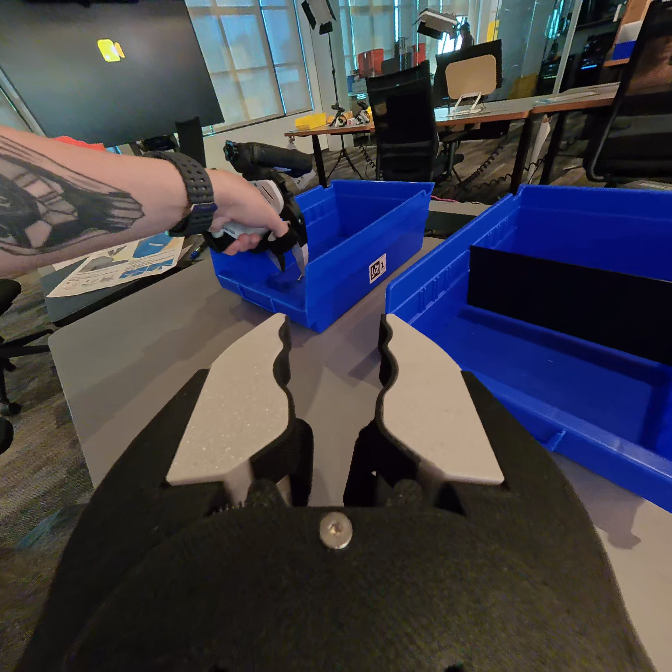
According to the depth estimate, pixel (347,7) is 4.90 metres from the camera.
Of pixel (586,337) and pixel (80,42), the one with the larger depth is pixel (80,42).
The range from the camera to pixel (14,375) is 1.67 metres.
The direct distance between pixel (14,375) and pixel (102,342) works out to 1.99 metres.
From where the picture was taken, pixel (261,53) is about 4.69 metres away.
